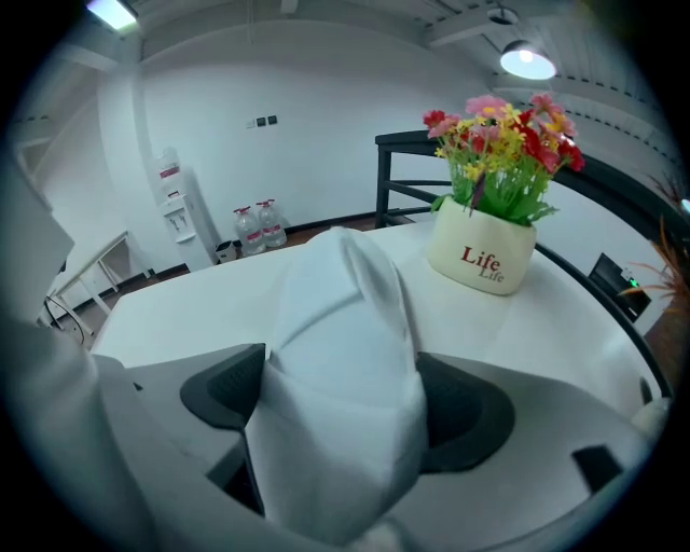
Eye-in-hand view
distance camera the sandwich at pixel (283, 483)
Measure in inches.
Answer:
Not in this picture.
